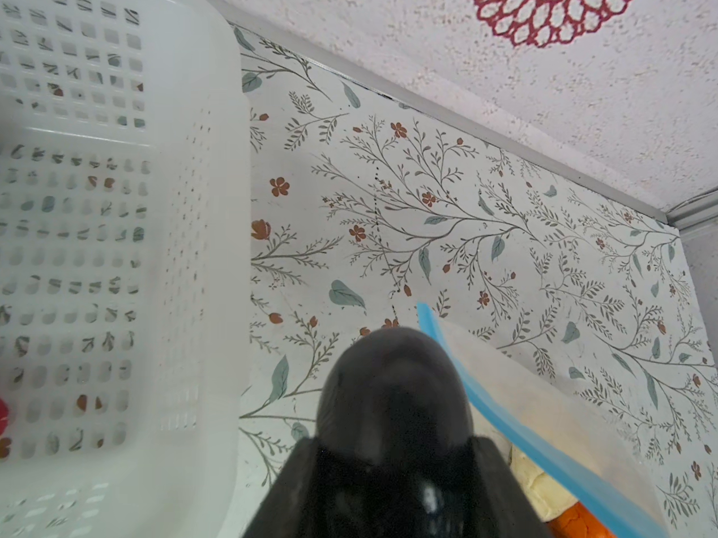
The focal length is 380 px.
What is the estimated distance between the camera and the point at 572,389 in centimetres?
37.3

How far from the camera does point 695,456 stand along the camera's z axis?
0.415 metres

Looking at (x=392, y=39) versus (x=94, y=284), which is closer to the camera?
(x=94, y=284)

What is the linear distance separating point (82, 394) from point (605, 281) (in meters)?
0.509

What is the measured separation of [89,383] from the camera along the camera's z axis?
0.767 feet

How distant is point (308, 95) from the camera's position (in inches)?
14.03

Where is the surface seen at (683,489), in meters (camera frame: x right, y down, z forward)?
(0.350, 0.221, 0.392)

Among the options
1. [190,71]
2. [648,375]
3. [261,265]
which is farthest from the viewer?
[648,375]

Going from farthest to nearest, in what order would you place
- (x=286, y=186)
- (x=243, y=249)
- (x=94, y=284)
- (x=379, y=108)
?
(x=379, y=108) → (x=286, y=186) → (x=94, y=284) → (x=243, y=249)

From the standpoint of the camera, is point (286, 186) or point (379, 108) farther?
point (379, 108)

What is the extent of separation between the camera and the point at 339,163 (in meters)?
0.347

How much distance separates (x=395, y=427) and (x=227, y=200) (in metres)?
0.141

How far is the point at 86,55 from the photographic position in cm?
22.6

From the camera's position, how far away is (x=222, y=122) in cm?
20.0

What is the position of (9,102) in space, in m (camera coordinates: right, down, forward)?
(-0.207, -0.095, 0.240)

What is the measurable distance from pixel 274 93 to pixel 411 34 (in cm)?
16.3

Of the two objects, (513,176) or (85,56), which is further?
(513,176)

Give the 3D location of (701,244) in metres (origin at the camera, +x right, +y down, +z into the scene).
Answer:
(0.557, -0.038, 0.564)

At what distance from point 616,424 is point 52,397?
46.7 cm

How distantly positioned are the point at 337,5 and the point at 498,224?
0.884ft

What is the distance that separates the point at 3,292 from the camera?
23.2 centimetres

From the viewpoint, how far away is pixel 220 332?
0.559 ft

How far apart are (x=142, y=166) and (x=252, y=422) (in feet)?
0.595
